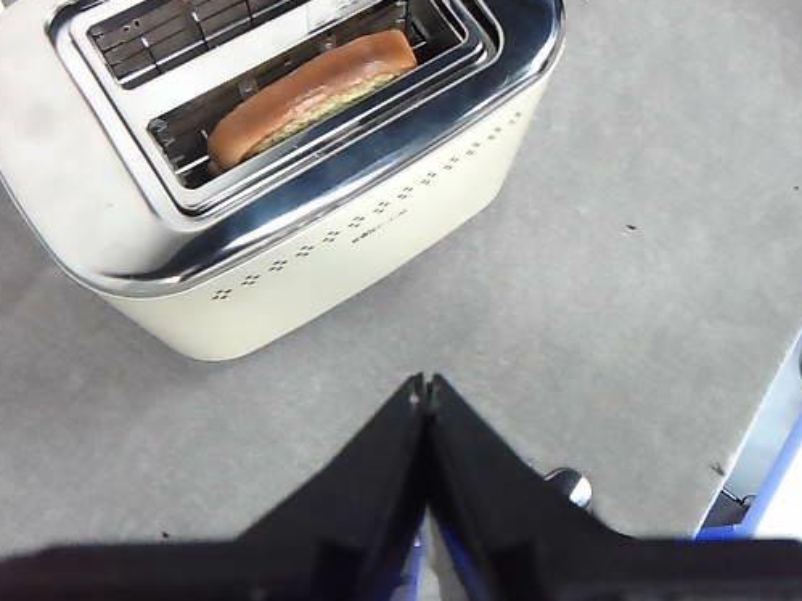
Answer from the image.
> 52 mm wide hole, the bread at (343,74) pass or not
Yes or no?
Yes.
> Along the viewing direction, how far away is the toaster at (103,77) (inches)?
~12.0 in.
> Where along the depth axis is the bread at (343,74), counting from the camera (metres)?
~0.303 m.
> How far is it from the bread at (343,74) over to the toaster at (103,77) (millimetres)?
~99 mm.
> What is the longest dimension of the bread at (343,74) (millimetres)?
~98 mm.
